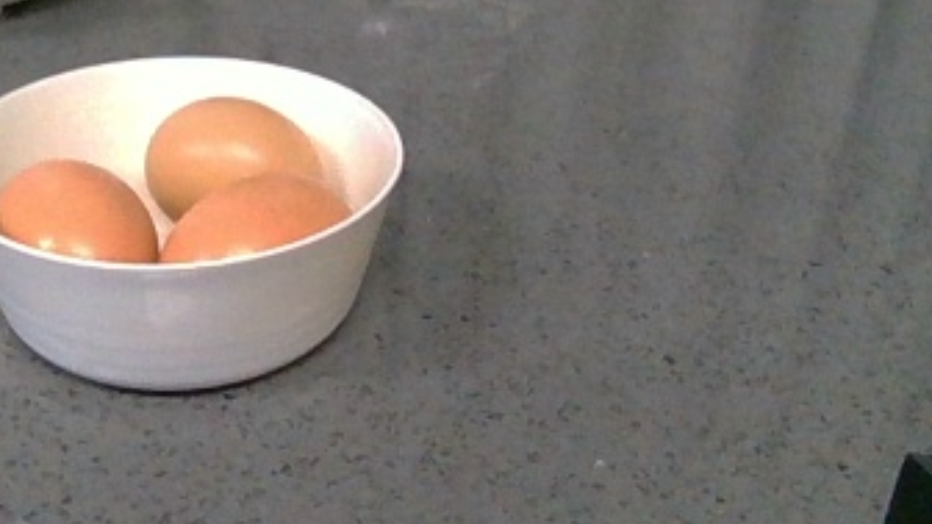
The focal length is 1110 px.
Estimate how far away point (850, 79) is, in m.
0.466
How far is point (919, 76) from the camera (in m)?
0.471
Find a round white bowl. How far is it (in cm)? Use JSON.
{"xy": [126, 325], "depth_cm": 25.2}
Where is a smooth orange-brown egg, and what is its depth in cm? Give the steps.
Position in the image: (65, 206)
Opposite edges: (2, 190), (152, 228)
Apparent size = sqrt((152 - 2)^2 + (228 - 190)^2) = 155 px
True size: about 3.9 cm
Distance from the camera = focal length * true size / apparent size = 1110 * 3.9 / 155 = 27.9 cm
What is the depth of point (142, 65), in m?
0.335
